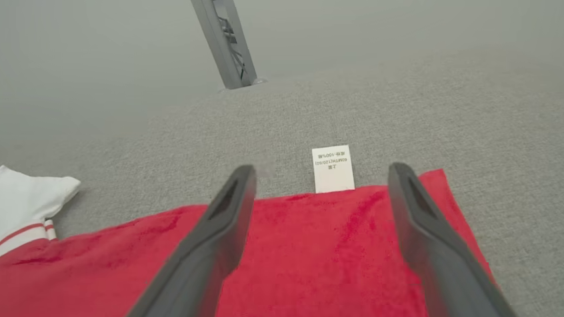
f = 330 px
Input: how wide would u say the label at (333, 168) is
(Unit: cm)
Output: 2.4 cm
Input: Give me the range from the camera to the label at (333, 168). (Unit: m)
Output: 0.206 m
